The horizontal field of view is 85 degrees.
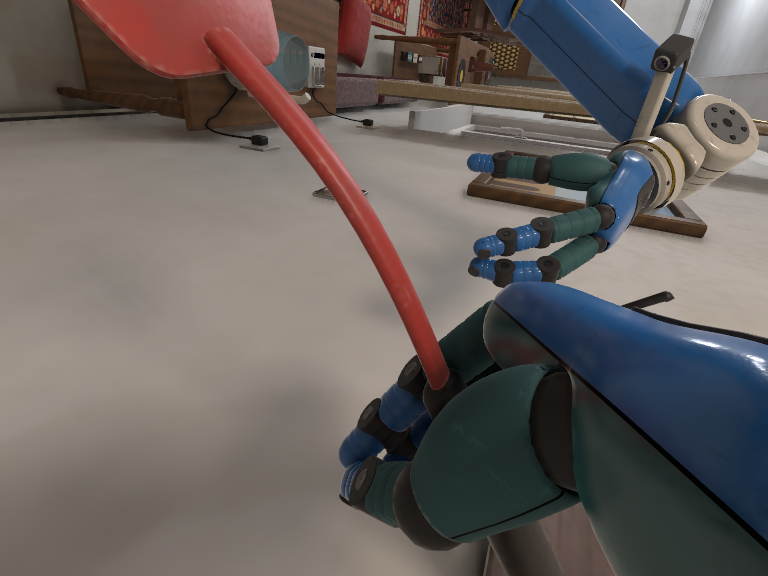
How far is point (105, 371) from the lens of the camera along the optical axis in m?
0.343

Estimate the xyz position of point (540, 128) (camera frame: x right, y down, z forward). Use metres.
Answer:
(1.117, -1.138, 3.007)

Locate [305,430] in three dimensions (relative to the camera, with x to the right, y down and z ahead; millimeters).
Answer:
(-57, 104, 306)

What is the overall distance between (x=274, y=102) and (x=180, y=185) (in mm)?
831

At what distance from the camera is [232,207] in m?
0.740

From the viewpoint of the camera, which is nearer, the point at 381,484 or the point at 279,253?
the point at 381,484

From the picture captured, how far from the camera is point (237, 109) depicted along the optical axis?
1.398 meters

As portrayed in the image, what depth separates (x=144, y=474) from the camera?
26.3 cm

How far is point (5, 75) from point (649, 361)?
185.8 centimetres

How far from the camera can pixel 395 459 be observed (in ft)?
0.545

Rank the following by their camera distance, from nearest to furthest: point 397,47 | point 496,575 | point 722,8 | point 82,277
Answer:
point 496,575
point 82,277
point 397,47
point 722,8

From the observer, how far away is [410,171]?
3.743 ft

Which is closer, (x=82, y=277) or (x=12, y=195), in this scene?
(x=82, y=277)

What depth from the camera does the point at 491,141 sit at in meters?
1.854

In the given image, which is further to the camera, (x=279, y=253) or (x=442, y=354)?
(x=279, y=253)

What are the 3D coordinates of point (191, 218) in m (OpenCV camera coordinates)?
(-0.307, -0.111, 0.673)

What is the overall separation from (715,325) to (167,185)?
3.000 ft

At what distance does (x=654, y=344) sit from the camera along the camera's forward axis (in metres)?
0.069

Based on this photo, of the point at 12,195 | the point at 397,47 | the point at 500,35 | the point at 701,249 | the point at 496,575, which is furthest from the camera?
the point at 500,35

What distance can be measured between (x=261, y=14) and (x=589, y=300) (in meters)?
0.121

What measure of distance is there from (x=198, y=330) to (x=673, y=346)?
40.7 cm

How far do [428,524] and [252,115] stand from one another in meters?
1.593

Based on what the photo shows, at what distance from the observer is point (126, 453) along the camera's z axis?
0.905ft
